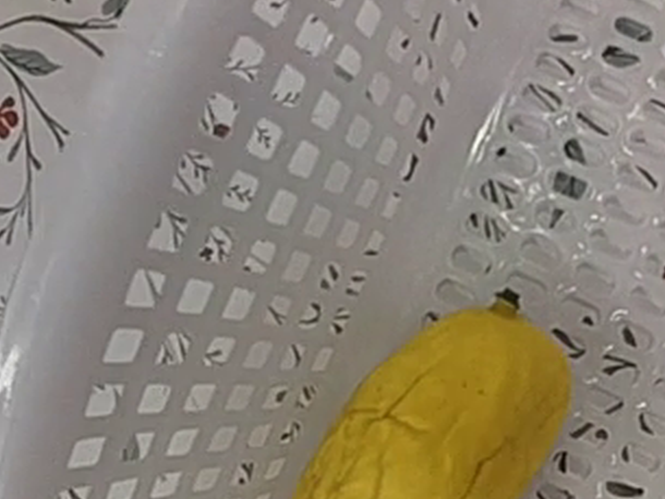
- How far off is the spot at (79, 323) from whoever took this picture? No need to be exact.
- Its depth is about 0.11 metres.
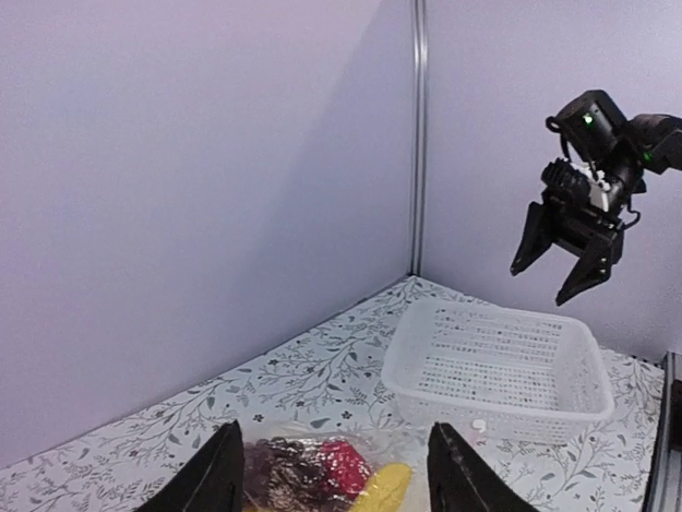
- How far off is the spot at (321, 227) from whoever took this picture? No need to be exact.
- Its depth is about 0.76 metres.
